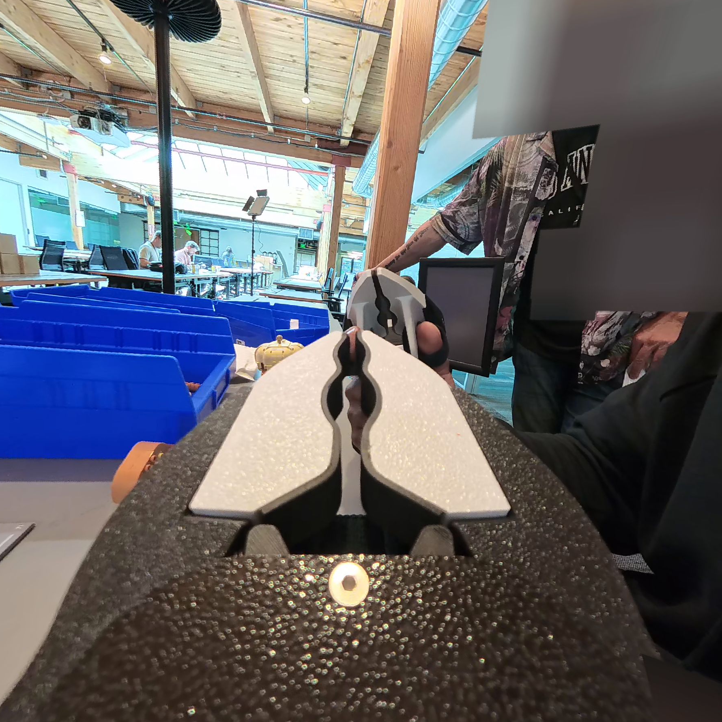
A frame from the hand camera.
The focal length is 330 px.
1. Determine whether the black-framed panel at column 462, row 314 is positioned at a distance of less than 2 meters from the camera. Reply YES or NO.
YES
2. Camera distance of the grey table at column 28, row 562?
0.184 meters
